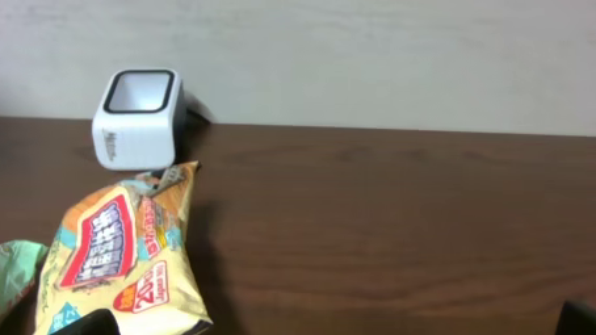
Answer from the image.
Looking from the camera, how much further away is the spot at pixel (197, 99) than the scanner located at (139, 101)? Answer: 101 millimetres
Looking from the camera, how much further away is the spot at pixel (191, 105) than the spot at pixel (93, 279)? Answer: 345 millimetres
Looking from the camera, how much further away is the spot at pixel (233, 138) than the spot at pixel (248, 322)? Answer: 281 millimetres
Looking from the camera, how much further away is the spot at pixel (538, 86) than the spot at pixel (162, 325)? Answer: 323 millimetres
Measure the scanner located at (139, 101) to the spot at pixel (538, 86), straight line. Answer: 510 millimetres
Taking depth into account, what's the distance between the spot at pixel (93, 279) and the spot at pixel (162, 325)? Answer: 72 millimetres
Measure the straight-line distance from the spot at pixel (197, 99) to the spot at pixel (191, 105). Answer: 14 millimetres
